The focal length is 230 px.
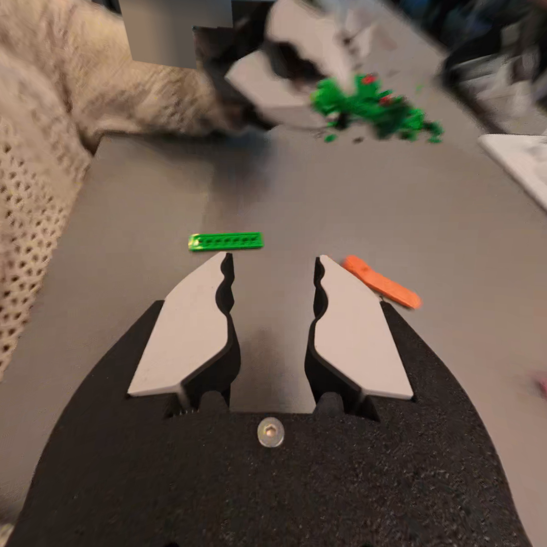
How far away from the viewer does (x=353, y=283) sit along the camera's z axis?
0.334 ft

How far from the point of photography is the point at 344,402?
0.07 m

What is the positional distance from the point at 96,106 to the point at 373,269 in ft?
1.17

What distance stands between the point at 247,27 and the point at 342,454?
0.26m

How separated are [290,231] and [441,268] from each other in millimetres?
156

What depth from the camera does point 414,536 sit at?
3.7 centimetres

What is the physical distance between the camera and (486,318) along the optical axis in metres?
0.21

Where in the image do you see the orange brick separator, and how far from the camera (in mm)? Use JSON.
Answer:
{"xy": [382, 281], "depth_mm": 207}

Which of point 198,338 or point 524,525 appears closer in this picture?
point 198,338

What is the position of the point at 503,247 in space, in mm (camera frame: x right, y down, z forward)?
(257, -29, 256)

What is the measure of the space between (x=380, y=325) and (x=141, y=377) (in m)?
0.08

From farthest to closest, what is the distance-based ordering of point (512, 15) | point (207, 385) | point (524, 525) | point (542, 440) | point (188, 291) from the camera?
point (512, 15) → point (542, 440) → point (524, 525) → point (188, 291) → point (207, 385)

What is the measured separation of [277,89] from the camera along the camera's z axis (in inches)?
6.56

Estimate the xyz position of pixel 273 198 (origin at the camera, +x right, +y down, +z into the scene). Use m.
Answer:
(0.000, -0.082, 0.250)

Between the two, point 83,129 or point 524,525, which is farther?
point 83,129

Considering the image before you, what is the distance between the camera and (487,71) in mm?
430

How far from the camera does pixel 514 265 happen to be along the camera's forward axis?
245mm

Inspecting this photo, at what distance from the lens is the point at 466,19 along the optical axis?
9.129 feet
